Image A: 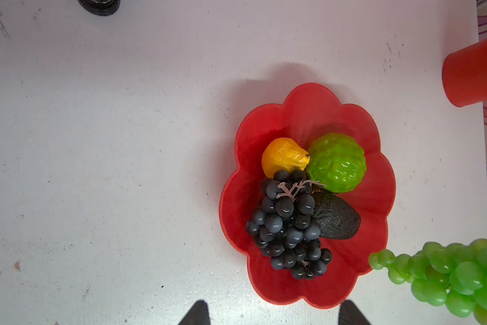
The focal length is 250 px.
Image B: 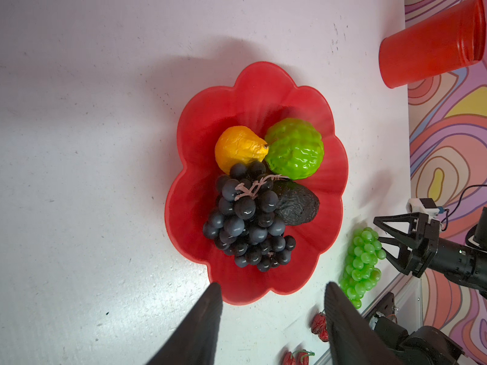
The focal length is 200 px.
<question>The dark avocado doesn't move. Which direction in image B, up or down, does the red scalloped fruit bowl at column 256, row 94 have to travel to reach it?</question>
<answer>down</answer>
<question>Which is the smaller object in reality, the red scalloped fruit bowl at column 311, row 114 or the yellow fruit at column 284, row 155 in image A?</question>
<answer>the yellow fruit</answer>
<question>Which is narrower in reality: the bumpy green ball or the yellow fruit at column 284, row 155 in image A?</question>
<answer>the yellow fruit</answer>
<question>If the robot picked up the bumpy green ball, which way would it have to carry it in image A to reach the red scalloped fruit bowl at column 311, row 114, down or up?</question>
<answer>up</answer>
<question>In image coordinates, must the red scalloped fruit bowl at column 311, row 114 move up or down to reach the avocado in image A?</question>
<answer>down</answer>
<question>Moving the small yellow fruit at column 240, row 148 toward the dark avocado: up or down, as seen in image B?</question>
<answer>down</answer>
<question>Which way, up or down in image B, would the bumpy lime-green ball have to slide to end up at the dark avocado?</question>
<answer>down</answer>
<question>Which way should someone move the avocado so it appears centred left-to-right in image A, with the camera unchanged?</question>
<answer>left</answer>
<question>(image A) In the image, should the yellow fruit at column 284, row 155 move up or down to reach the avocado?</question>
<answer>down</answer>
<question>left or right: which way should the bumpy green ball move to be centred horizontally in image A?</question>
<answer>left</answer>
